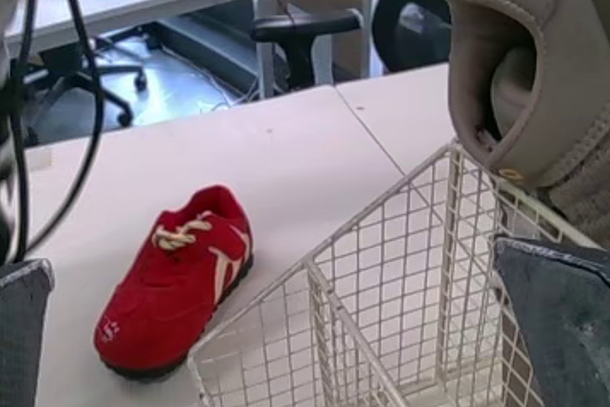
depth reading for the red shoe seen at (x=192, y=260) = 47 cm
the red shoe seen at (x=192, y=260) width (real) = 7 cm
